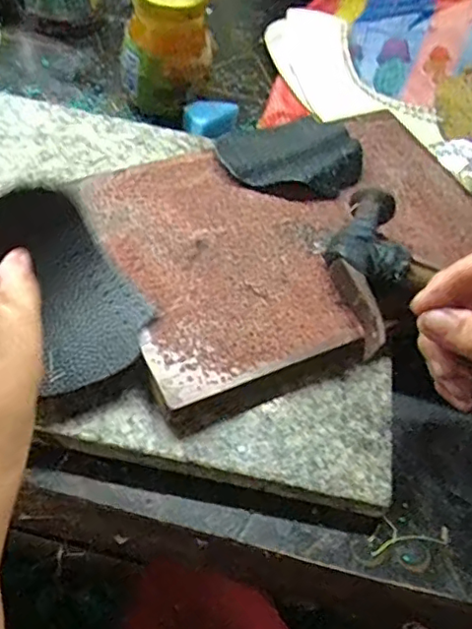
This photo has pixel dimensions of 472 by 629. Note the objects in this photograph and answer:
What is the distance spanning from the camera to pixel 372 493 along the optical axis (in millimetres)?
313

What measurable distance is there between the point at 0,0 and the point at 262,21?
24.9 cm

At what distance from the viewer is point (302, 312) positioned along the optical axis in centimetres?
35.2

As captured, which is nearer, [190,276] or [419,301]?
[419,301]

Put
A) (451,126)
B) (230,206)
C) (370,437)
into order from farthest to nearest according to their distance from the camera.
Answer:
(451,126) → (230,206) → (370,437)

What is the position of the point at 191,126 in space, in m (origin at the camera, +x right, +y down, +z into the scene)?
(-0.037, -0.149, 0.487)

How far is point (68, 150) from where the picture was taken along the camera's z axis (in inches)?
17.18

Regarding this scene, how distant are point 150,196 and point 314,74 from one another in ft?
0.831

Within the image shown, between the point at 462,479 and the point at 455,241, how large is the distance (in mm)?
161

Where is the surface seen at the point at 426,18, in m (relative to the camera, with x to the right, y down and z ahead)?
(0.176, -0.274, 0.596)

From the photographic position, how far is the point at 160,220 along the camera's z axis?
37.9 centimetres

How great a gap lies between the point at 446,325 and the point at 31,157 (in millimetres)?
308

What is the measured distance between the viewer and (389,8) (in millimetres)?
624

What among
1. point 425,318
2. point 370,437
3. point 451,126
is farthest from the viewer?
point 451,126

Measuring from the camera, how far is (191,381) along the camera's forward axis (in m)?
0.307

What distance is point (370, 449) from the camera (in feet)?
1.079

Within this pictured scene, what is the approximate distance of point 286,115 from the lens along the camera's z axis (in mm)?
508

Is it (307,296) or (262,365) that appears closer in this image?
(262,365)

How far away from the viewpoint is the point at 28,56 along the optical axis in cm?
53.7

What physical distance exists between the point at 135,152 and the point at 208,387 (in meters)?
0.222

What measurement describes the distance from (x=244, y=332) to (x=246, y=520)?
106 mm

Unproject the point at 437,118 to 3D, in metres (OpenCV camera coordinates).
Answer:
(0.163, -0.158, 0.514)
